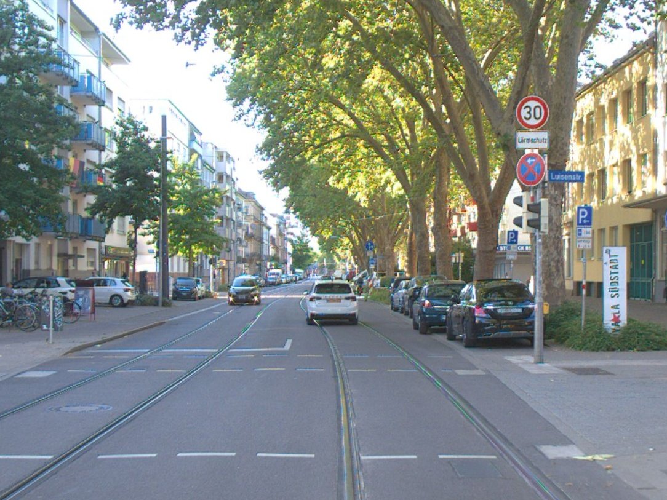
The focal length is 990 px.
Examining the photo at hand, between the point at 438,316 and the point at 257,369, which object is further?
the point at 438,316

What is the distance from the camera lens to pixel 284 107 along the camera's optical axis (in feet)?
190

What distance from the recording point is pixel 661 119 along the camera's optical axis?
48.6 metres

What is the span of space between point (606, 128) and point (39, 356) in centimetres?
4492

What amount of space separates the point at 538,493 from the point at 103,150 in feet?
194

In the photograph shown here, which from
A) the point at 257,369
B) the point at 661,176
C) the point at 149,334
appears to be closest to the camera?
the point at 257,369

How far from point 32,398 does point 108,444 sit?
400 cm

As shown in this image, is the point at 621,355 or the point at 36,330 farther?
the point at 36,330

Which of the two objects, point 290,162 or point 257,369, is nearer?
point 257,369

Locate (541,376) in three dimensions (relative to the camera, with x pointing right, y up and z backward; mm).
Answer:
(3307, -1919, -15696)

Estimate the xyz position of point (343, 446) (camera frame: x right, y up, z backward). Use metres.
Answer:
(0.09, -1.74, -9.15)

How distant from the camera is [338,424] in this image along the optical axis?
34.4ft

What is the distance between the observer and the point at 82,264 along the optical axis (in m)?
63.2

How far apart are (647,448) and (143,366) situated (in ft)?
35.6

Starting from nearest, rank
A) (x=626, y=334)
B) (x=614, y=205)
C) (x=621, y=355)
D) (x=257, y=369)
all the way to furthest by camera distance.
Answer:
1. (x=257, y=369)
2. (x=621, y=355)
3. (x=626, y=334)
4. (x=614, y=205)

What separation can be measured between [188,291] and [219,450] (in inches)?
2289

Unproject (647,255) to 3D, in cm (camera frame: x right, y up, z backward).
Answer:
(1640, -27, -5151)

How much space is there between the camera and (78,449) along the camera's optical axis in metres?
9.25

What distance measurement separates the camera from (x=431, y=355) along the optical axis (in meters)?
19.9

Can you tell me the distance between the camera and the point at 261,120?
231ft

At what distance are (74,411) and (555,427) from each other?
5605 mm

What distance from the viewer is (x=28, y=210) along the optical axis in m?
33.9

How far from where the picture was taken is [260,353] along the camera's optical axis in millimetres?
20364
